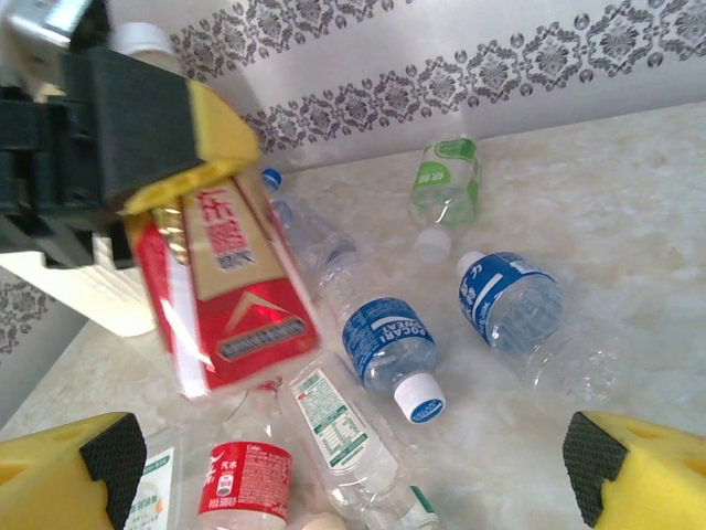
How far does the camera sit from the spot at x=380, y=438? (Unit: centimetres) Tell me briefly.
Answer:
It's roughly 27.6 cm from the lens.
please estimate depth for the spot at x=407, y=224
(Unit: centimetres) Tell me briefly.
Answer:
Approximately 48.4 cm.
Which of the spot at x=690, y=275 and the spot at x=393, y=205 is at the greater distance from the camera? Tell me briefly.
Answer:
Farther: the spot at x=393, y=205
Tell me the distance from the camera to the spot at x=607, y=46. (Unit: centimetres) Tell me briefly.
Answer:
About 42.3 cm from the camera.
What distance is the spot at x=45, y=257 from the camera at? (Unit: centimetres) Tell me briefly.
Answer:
About 19.7 cm.
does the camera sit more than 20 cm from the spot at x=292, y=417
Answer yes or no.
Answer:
yes
